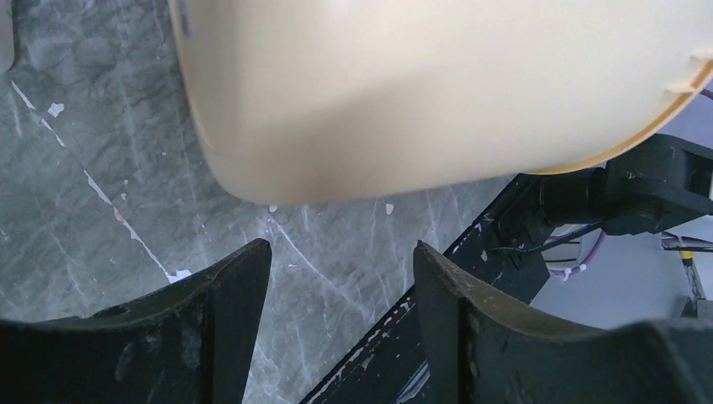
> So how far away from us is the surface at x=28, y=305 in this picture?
0.20 meters
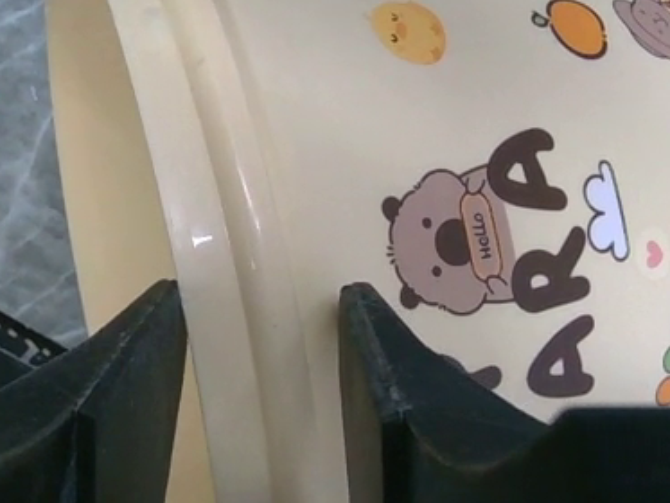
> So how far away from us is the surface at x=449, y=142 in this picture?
0.16 meters
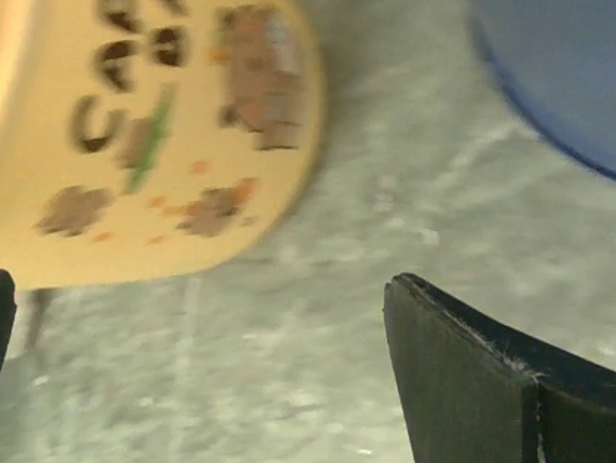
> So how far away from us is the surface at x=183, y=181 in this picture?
0.28 meters
